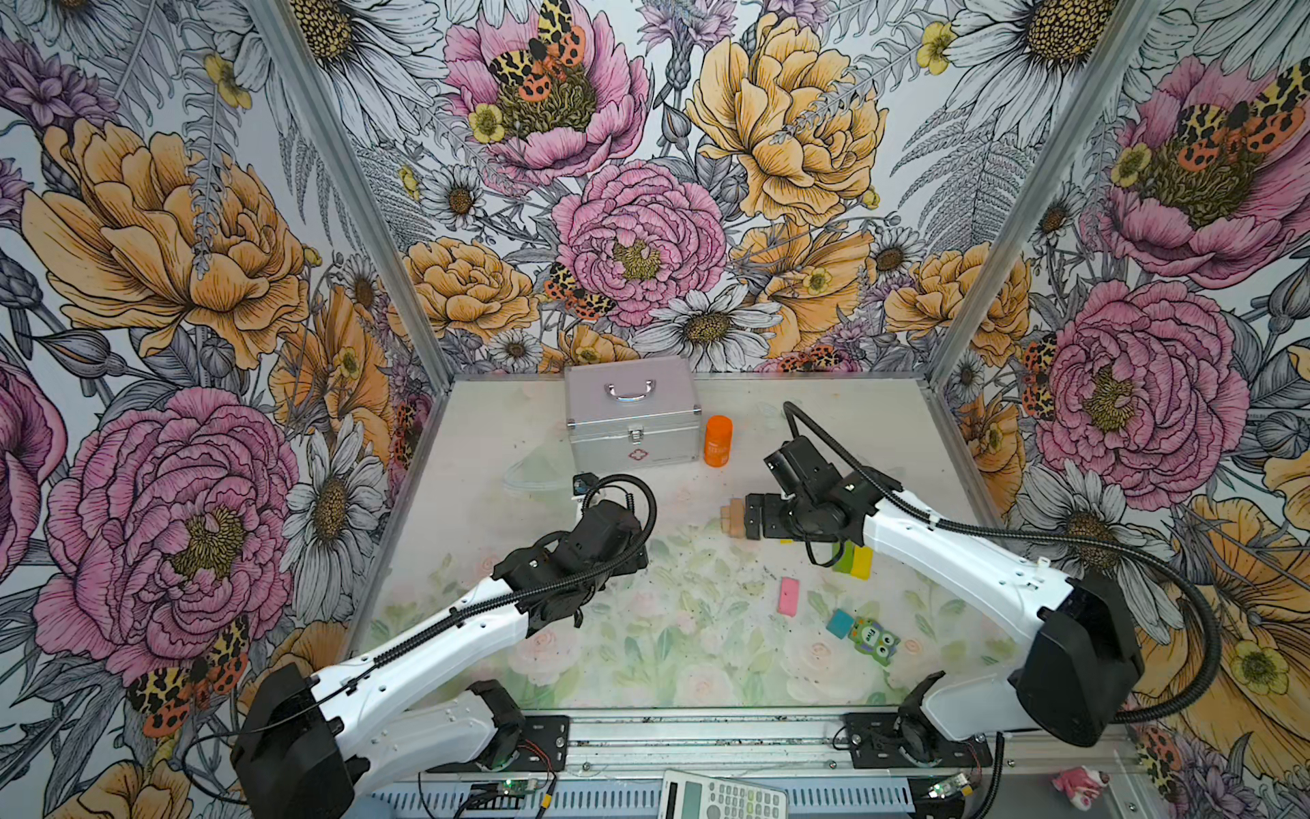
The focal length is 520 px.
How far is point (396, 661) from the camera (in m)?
0.455
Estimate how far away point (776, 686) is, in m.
0.809
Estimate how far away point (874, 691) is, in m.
0.810
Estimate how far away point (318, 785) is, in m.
0.396
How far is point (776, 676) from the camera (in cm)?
81.8
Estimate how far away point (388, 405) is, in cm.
104.6
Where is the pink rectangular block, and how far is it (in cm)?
(789, 592), 90.5 cm
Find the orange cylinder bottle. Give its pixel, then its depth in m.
(718, 430), 1.024 m
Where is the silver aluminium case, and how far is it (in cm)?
(638, 412), 96.4 cm
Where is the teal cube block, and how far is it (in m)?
(838, 623), 0.869 m
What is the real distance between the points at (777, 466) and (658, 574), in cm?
36.7
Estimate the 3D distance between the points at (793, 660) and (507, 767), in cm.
45.5
